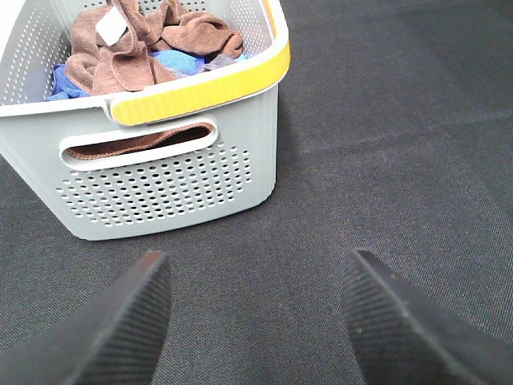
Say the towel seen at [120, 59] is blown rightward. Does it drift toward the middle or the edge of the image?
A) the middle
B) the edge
A) the middle
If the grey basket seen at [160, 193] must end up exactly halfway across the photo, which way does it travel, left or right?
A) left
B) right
B) right
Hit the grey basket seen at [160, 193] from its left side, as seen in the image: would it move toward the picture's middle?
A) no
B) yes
B) yes
